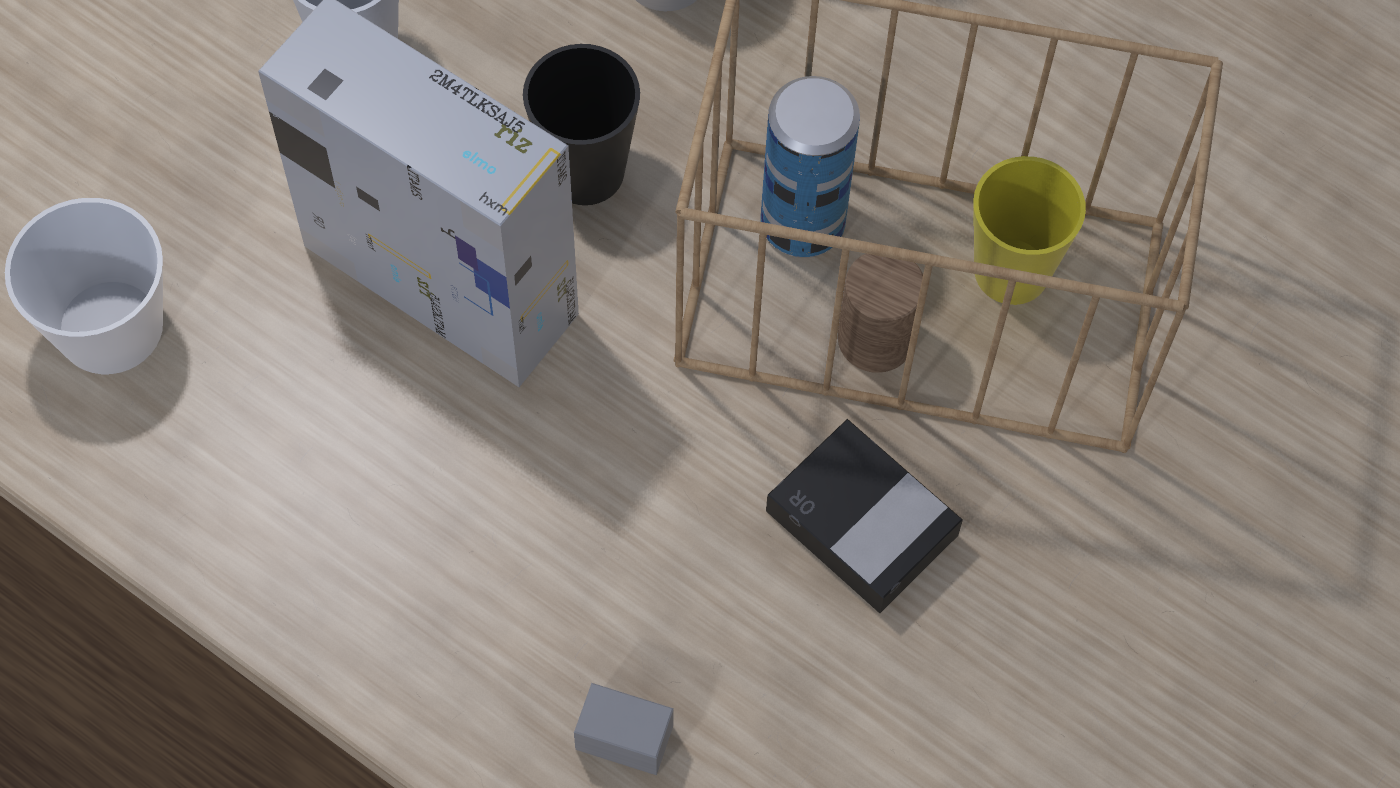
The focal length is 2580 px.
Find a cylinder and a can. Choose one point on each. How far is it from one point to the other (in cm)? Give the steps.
Cylinder: pixel (878, 312), depth ≈ 150.1 cm
Can: pixel (809, 161), depth ≈ 148.6 cm
Offset across the image ≈ 9.6 cm
Depth offset = 150.1 − 148.6 = 1.5 cm
Distance = √(offset across the image² + depth offset²) = √(9.6² + 1.5²) = 9.7 cm
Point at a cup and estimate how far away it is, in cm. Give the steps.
Position in the image: (586, 110)
Edges: (557, 48), (623, 177)
Size in the image = √((623 − 557)² + (177 − 48)²) = 145 px
Actual size ≈ 9.0 cm
Depth = focal length × actual size / size in the image = 2580 × 9.0 / 145 = 160.1 cm
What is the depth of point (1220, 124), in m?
1.642
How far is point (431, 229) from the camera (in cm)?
143.8
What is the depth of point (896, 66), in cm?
165.7
